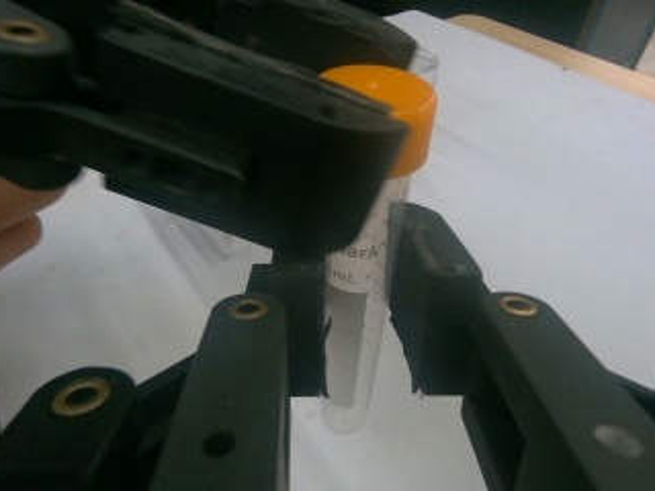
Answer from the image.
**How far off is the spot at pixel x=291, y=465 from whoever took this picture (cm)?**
roughly 17.0 cm

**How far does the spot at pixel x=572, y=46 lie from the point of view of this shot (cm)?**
roughly 132.3 cm

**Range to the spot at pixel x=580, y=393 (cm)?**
roughly 5.3 cm

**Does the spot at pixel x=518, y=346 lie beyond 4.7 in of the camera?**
no

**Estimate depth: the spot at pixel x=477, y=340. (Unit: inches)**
roughly 2.9 in

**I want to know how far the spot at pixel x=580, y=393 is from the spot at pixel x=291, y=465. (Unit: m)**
roughly 0.142 m

